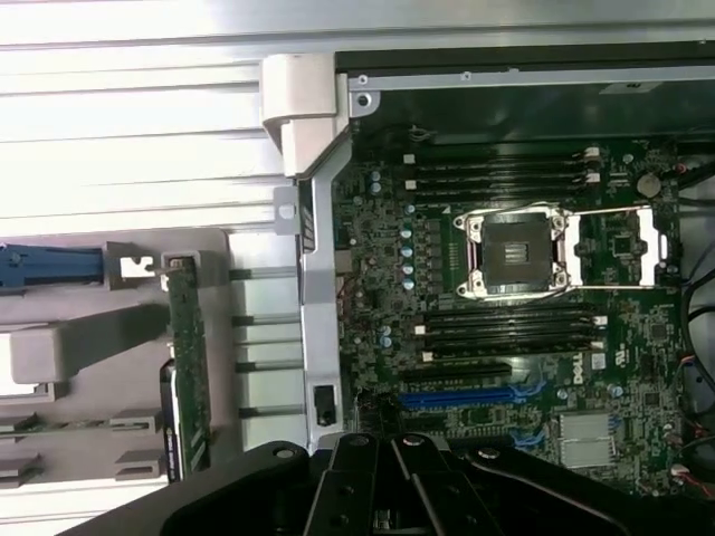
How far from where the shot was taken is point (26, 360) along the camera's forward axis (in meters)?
0.23

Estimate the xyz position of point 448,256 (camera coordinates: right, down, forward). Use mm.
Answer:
(75, -14, 362)

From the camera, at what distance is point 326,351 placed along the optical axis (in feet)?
0.69

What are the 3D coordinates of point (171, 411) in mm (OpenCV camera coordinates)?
(-126, 94, 297)

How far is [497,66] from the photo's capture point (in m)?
0.21

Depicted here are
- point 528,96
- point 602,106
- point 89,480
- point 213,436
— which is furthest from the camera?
point 89,480

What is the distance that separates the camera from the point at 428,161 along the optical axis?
0.35m

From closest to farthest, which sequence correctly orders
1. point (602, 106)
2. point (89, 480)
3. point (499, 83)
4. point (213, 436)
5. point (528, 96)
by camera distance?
point (499, 83) → point (528, 96) → point (602, 106) → point (213, 436) → point (89, 480)

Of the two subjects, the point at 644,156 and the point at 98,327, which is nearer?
the point at 98,327

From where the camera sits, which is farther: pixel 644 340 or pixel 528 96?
pixel 644 340

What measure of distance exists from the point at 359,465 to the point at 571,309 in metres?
0.32

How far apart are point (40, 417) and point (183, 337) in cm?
17.5

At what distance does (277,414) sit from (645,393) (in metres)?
0.32

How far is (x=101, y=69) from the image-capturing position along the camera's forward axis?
0.37 metres

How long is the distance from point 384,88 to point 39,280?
23.5 centimetres

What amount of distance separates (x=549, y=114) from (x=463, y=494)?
267 millimetres

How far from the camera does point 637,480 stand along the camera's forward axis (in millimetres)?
373

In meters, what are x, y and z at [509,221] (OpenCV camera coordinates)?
(0.126, -0.042, 0.361)

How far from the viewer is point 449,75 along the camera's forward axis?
8.24 inches

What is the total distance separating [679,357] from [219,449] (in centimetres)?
39.0

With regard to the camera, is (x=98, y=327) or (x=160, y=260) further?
(x=160, y=260)

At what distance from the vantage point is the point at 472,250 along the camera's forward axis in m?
0.36

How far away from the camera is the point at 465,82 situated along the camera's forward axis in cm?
21.0
